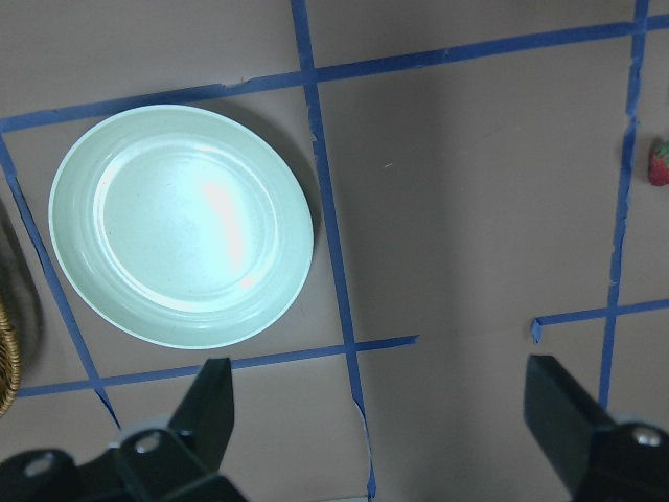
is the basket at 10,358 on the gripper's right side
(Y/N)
N.
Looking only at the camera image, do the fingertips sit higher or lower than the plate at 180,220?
Lower.
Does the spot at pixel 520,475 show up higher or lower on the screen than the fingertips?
Lower.
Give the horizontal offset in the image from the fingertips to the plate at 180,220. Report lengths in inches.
5.7 inches left.
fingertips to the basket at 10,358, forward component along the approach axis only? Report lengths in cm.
Approximately 21.2 centimeters.
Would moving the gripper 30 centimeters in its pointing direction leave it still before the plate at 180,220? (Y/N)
N.
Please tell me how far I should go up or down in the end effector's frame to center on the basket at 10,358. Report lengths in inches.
3.7 inches down.
